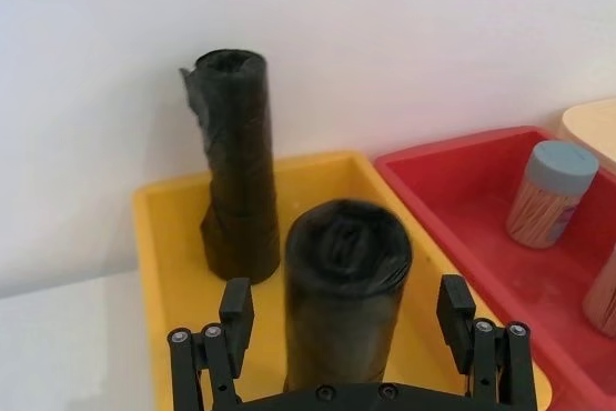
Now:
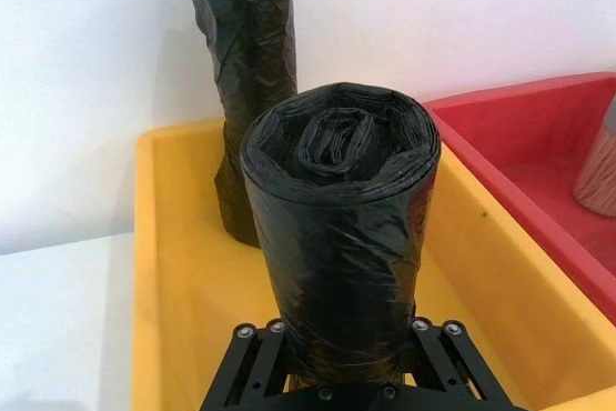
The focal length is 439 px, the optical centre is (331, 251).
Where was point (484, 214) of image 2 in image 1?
[428, 259]
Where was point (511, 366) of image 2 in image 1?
[451, 380]
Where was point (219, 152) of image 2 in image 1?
[203, 204]
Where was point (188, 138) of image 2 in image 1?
[177, 192]
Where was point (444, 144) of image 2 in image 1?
[395, 196]
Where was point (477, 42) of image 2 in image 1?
[422, 107]
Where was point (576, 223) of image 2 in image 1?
[507, 255]
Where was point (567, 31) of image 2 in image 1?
[495, 95]
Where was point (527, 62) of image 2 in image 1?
[464, 120]
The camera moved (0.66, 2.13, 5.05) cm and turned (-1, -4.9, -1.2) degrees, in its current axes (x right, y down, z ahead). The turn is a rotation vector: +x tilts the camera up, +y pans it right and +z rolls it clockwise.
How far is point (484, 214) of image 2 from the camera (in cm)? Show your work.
In image 1: (428, 259)
Lens distortion: small
Without the rotation = (428, 259) rotated by (1, 4.9, 1.2) degrees = (468, 254)
Shift in y = 254 − 214 = 40 px
Pixels from centre = 254 − 251 = 3 px
Depth = (focal length × move down − pixels from centre × move ahead) ÷ shift = (439 × 2.13 − 3 × 5.05) ÷ 40 = (935.07 − 15.15) ÷ 40 = 919.92 ÷ 40 = 23.0 cm
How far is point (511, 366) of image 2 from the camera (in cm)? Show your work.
In image 1: (451, 380)
Lens distortion: small
Without the rotation = (451, 380) rotated by (1, 4.9, 1.2) degrees = (489, 378)
Shift in x = 489 − 511 = -22 px
Pixels from centre = 489 − 331 = 158 px
Depth = (focal length × move right − pixels from centre × move ahead) ÷ shift = (439 × 0.66 − 158 × 5.05) ÷ (-22) = (289.74 − 797.9) ÷ (-22) = -508.16 ÷ (-22) = 23.1 cm
